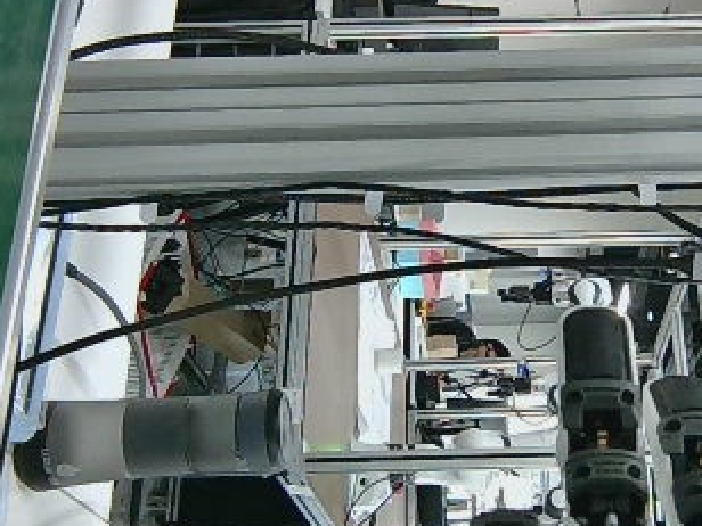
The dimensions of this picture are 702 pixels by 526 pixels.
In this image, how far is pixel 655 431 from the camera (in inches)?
9.25

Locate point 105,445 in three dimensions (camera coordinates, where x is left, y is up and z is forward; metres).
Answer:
(0.209, -0.158, 0.947)

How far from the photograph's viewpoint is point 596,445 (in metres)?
0.215

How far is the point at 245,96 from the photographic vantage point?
0.500 meters

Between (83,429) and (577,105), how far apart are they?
2.027 feet

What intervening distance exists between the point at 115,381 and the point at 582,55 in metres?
0.812

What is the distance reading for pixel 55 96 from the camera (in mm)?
352

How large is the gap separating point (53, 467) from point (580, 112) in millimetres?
643

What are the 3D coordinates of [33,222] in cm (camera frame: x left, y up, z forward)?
(9.4, 1.2, 33.4)

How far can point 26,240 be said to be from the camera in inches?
12.84

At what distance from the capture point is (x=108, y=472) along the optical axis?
3.136 ft

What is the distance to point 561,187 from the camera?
0.542m

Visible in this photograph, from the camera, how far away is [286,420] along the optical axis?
95.8cm

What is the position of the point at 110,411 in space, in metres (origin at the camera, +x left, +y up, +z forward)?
(0.208, -0.130, 0.960)

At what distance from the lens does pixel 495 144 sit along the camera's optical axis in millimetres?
478
